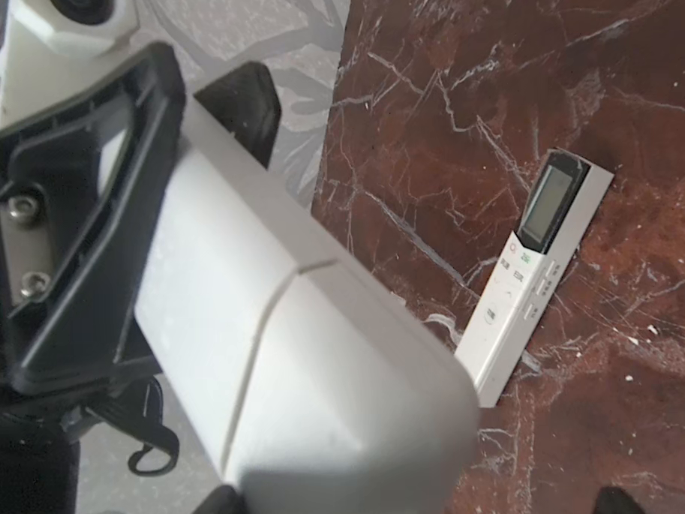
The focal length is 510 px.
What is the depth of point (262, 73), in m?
0.119
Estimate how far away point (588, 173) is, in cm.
26.8
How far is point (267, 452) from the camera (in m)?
0.086
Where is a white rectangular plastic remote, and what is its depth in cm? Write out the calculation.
Position in the image: (572, 186)
Edges: (495, 264), (552, 293)
Apparent span = √((552 − 495)² + (293 − 264)²) = 64 px
Actual span ≈ 3.6 cm
Depth = focal length × actual span / apparent span = 510 × 3.6 / 64 = 28.7 cm
